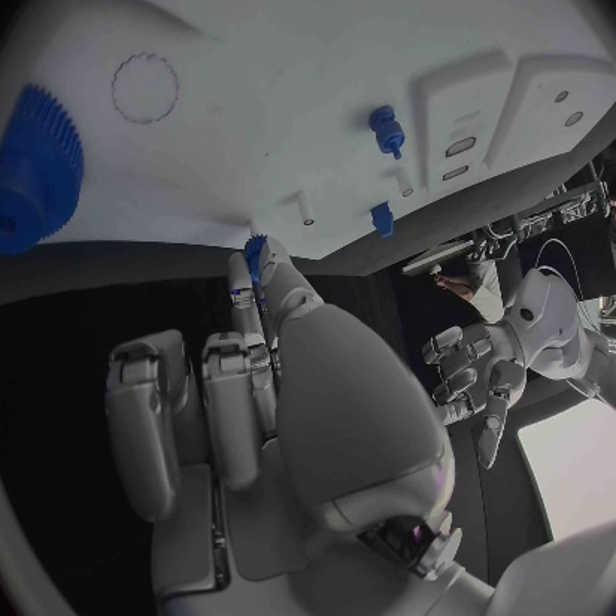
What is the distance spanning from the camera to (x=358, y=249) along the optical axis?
0.337 meters

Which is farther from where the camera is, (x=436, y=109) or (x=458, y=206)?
(x=458, y=206)

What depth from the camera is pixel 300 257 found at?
261 millimetres

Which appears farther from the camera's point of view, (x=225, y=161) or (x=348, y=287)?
(x=348, y=287)

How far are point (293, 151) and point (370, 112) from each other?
43 millimetres

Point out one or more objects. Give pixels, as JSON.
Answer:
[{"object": "blue gear", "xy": [36, 164]}]

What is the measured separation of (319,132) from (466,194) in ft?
0.825

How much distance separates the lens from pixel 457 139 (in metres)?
0.088

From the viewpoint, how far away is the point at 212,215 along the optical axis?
0.117 metres

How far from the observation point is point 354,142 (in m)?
0.096

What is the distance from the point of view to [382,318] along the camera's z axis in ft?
6.258

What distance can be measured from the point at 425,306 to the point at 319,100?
277.1cm

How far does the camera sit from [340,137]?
9.1 cm

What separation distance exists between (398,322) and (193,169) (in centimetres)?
274.1

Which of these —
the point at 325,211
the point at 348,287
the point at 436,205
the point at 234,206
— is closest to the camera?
the point at 234,206

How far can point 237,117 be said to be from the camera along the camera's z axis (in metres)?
0.064

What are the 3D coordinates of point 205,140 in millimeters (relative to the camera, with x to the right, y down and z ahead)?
(-44, -56, 67)

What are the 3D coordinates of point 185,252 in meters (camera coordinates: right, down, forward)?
(-0.102, -0.037, 0.148)
